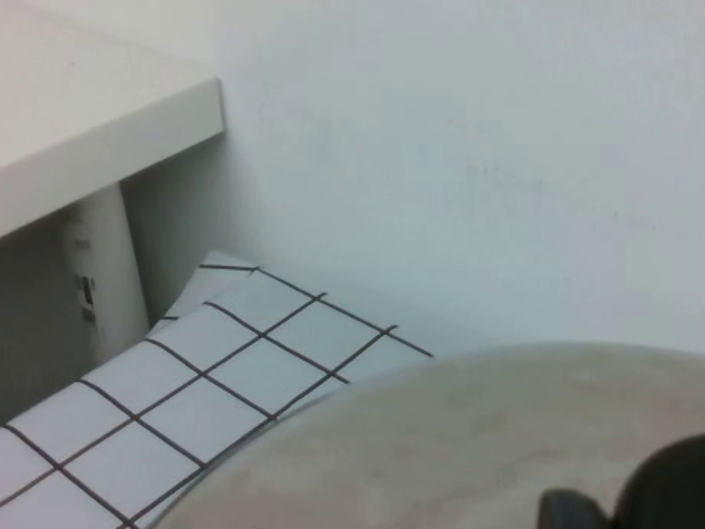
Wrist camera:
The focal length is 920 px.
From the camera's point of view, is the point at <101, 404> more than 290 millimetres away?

Yes.

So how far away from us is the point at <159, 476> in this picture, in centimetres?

Roughly 38.2 centimetres.

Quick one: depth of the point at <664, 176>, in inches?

Roughly 14.4 inches.

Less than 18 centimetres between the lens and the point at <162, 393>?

No.

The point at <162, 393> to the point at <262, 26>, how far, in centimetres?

Roughly 19.1 centimetres.

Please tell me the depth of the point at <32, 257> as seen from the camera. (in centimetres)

Roughly 62.5 centimetres.

